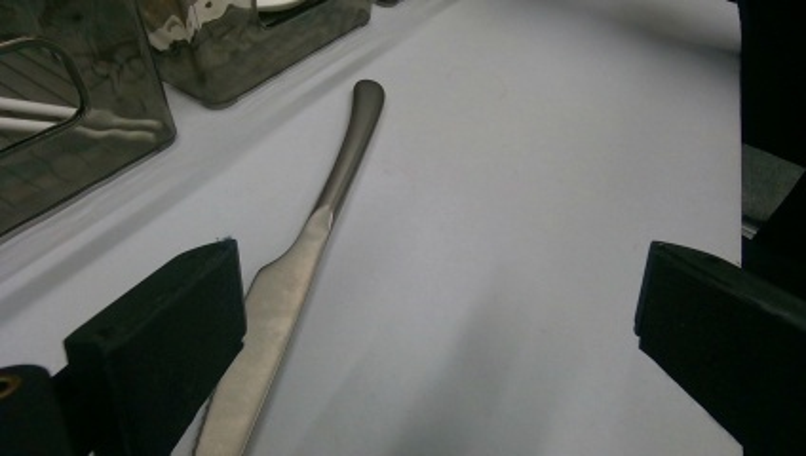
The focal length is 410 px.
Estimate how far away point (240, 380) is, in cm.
13.2
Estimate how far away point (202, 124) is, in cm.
20.9
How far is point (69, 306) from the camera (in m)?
0.14
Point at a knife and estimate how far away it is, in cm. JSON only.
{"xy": [278, 289], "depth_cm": 15.4}
